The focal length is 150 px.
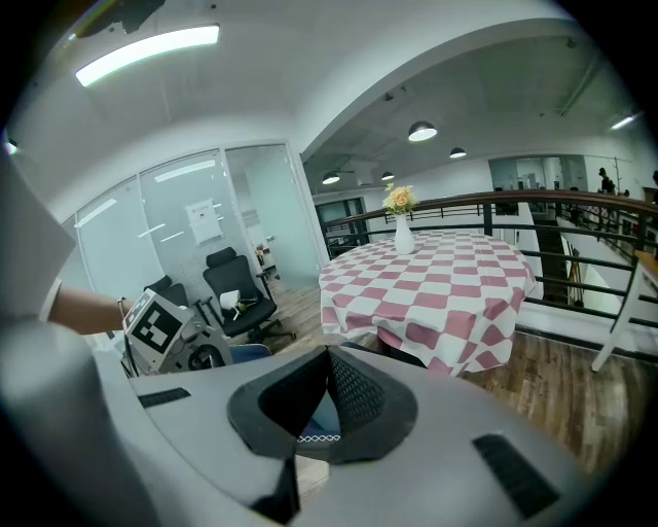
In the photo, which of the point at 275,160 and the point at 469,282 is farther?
the point at 275,160

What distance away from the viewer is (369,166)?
4.83m

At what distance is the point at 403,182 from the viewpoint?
17.775 ft

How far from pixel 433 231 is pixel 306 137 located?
2.06m

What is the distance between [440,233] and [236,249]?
2065 mm

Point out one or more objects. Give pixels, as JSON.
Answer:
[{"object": "strip light", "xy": [145, 53]}]

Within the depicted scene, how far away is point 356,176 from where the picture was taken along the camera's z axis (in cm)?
469.4

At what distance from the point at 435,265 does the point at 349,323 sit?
0.41 metres

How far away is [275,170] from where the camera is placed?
1.96 m

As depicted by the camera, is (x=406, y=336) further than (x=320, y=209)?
No

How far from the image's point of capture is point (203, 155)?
1.35 metres

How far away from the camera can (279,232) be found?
2.43 metres

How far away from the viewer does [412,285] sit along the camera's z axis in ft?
1.53

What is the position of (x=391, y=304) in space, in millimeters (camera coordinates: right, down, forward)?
(174, 102, 415)

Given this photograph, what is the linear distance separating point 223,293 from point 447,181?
22.201 ft

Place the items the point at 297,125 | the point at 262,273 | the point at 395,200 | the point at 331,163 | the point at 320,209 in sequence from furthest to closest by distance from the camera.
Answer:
the point at 320,209
the point at 331,163
the point at 297,125
the point at 262,273
the point at 395,200

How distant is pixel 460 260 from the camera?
50.6cm

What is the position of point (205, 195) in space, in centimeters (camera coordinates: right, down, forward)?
(-147.1, -86.4, 144.8)
